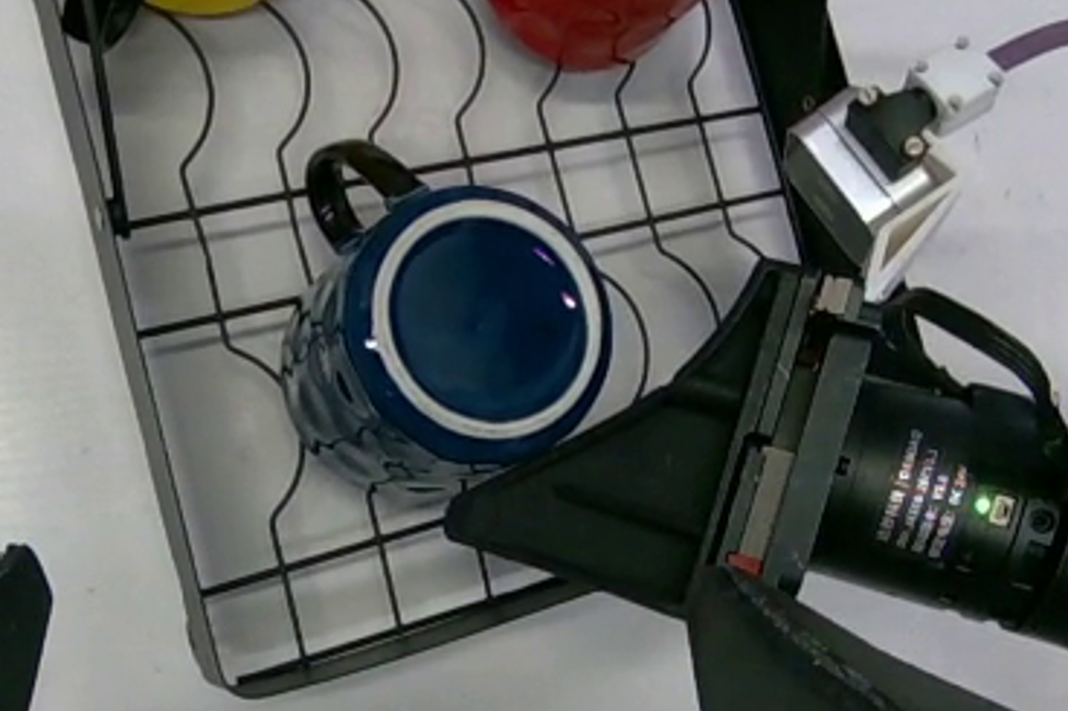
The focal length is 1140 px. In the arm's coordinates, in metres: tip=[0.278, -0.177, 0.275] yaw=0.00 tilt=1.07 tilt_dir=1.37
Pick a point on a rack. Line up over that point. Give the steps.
Rack: at (320, 578)
Spot straight below the gripper: (145, 605)
Gap right in the picture ≈ 0.062 m
Gap up in the picture ≈ 0.011 m
Picture right, in the arm's axes = (cos(yaw), sin(yaw)) = (cos(0.00), sin(0.00)) = (1.000, 0.000)
Picture up, in the arm's axes = (-sin(yaw), cos(yaw)) = (0.000, 1.000)
Move = gap right * picture right + gap up * picture up = 0.062 * (1.000, 0.000) + 0.011 * (0.000, 1.000) = (0.062, 0.011) m
Target = tip + move = (0.278, -0.177) + (0.062, 0.011) = (0.340, -0.166) m
Distance to move = sqrt(0.062^2 + 0.011^2) = 0.063 m
Lined up to begin with (within 0.02 m)? 0.063 >= 0.02, so no
